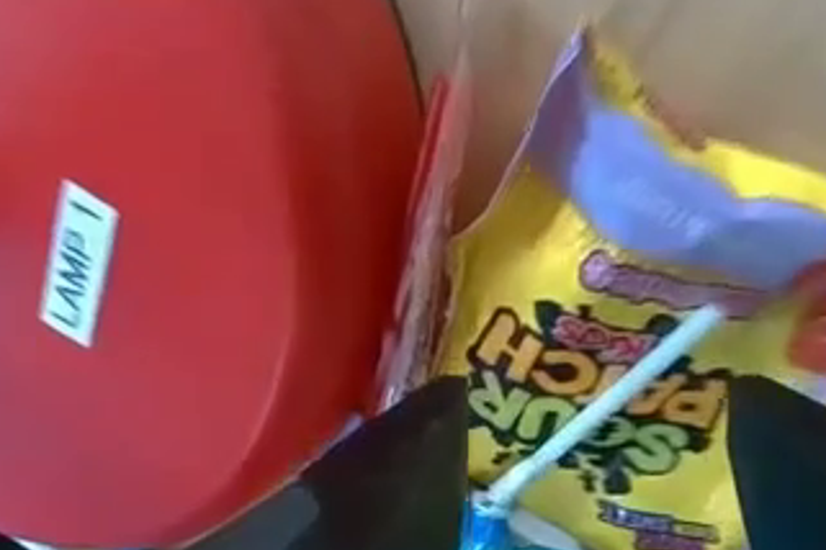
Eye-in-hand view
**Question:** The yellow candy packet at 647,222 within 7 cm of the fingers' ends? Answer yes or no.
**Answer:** yes

